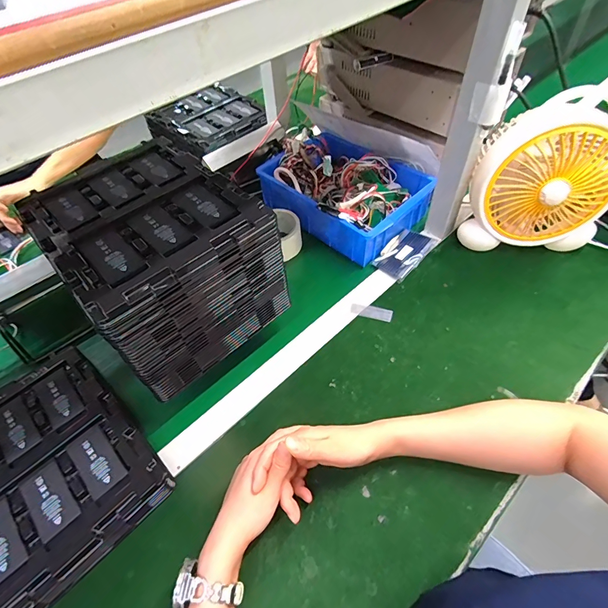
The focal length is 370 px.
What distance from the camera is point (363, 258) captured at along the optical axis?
0.655 m

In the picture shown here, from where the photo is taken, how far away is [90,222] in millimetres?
433

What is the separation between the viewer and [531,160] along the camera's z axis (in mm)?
555

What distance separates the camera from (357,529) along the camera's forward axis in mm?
416

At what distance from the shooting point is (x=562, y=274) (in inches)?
24.31

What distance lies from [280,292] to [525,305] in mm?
392

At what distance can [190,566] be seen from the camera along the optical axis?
363mm

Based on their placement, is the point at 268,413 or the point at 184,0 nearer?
the point at 184,0

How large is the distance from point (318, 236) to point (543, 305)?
1.308 feet

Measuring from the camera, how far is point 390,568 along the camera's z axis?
1.278 feet

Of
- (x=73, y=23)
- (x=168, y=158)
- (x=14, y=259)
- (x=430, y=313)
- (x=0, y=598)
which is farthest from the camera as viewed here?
(x=14, y=259)

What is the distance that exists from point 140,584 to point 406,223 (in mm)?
666

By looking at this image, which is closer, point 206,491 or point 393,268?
point 206,491

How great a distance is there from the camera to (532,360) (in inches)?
20.83

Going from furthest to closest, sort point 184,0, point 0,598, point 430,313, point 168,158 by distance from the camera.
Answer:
point 430,313 → point 168,158 → point 0,598 → point 184,0

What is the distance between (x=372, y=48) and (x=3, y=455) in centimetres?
88.4

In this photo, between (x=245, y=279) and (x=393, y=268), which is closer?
(x=245, y=279)

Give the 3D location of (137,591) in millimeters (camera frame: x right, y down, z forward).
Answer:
(-180, 311, 399)

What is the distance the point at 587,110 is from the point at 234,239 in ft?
1.747

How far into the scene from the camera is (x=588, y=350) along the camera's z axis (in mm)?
536

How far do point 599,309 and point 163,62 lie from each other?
669 mm

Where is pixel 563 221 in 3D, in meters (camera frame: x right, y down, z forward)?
(0.428, -0.136, 0.609)

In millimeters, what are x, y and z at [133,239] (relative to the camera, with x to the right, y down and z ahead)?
(-190, -72, 411)
